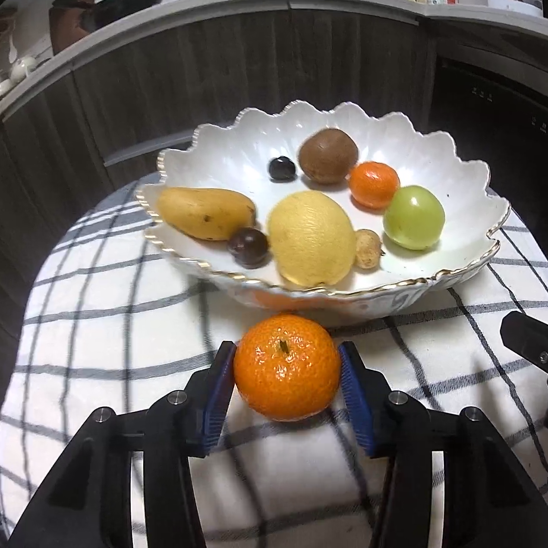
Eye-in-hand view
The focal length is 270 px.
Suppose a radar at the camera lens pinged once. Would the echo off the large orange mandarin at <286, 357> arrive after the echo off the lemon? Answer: no
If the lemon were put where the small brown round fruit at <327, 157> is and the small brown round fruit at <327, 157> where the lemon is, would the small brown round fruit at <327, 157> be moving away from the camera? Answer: no
